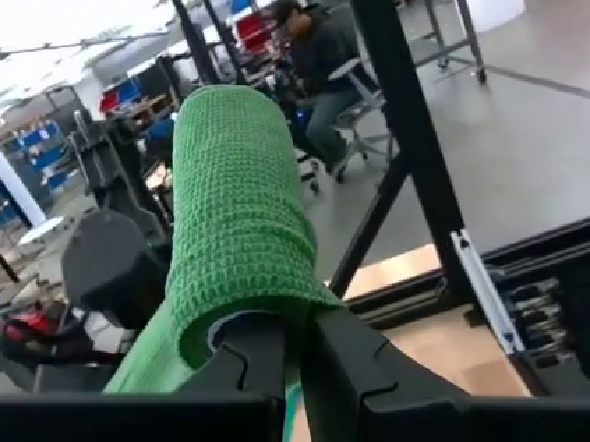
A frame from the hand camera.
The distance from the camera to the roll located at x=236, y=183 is 11 cm.
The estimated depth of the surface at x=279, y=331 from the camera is 8 cm.
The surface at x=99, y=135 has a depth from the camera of 51 cm.
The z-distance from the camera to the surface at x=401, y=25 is 50 cm.
